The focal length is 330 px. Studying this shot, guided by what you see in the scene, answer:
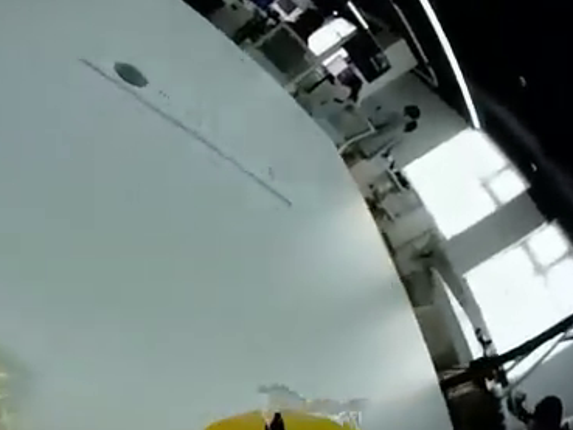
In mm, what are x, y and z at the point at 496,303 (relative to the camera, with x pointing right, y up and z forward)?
(2955, -1131, 3800)

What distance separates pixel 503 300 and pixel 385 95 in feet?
14.997

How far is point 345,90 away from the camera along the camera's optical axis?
293.2cm

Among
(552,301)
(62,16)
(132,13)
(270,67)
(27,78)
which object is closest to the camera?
(27,78)

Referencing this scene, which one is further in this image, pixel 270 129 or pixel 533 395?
pixel 533 395

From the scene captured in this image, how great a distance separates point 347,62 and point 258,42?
4.855ft

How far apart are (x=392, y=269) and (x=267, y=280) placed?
526 mm

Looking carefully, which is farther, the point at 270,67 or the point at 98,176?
the point at 270,67

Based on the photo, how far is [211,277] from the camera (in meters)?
0.219

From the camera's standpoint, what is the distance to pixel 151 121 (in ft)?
0.877

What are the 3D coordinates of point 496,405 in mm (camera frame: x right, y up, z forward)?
(483, -408, 535)

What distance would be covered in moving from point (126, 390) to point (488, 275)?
4.983 m

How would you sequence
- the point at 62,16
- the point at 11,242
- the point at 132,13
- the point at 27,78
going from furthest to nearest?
the point at 132,13 > the point at 62,16 > the point at 27,78 > the point at 11,242

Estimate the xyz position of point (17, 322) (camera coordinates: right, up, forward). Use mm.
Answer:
(-111, -40, 96)

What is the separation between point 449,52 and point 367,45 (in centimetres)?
172.0

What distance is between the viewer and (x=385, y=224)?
477.5 centimetres

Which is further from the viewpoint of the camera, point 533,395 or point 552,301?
point 552,301

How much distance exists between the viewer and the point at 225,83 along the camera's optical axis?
0.513m

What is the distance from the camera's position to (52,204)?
5.61 inches

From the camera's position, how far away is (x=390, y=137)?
3.400 metres

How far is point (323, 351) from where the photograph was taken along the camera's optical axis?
28.0 centimetres

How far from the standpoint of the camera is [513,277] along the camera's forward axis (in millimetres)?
3809

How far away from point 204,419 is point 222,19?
9.566 ft
